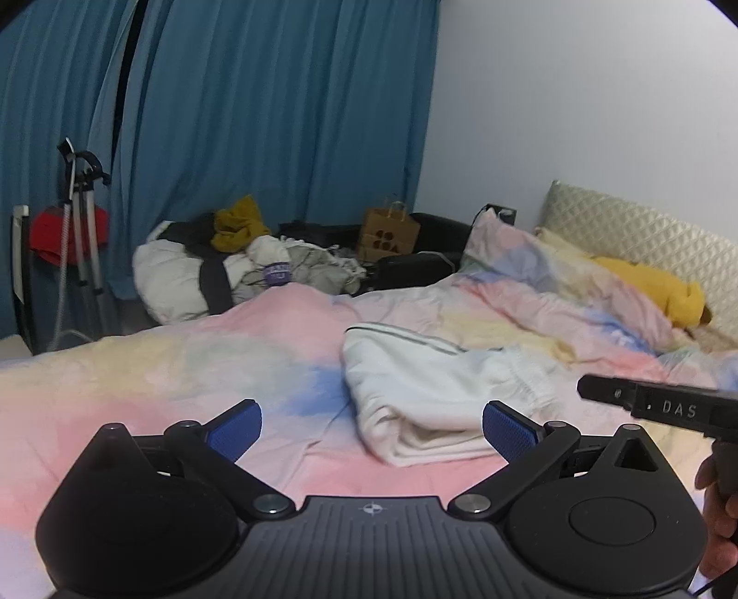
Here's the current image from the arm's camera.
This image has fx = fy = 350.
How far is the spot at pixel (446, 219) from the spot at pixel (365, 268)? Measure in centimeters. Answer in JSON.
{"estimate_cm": 59.1}
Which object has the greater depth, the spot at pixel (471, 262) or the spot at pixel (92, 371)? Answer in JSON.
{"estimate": "spot at pixel (471, 262)"}
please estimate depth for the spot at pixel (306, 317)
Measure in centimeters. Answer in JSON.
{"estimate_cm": 72.9}
